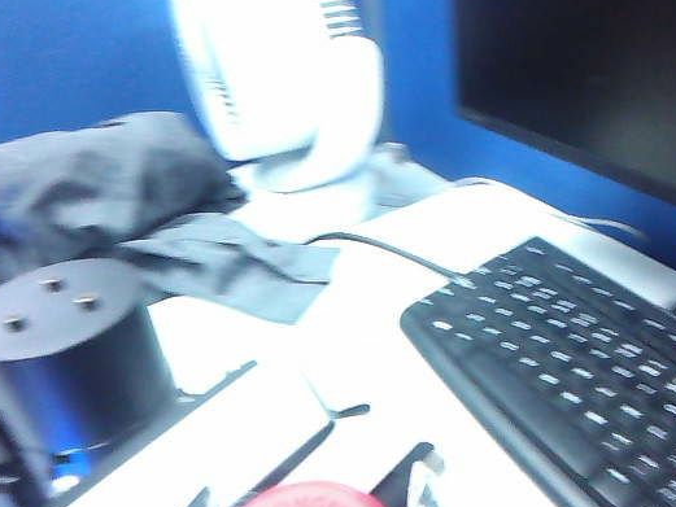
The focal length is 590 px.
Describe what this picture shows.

A brightly lit white desk against a blue backdrop holds a black keyboard, dark crumpled cloth and a white appliance, with part of a dark screen at the upper right and a dark cylinder with screws at the left.

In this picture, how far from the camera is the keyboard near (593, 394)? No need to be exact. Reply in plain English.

The depth is 36 centimeters.

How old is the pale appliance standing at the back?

Can't tell from the photo.

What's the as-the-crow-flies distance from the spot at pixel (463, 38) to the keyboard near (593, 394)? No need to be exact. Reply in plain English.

Around 27 centimeters.

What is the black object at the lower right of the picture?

A keyboard.

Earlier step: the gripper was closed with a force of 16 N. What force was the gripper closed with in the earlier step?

16 N.

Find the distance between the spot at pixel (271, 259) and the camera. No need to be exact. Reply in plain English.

The camera is 53 centimeters from the spot at pixel (271, 259).

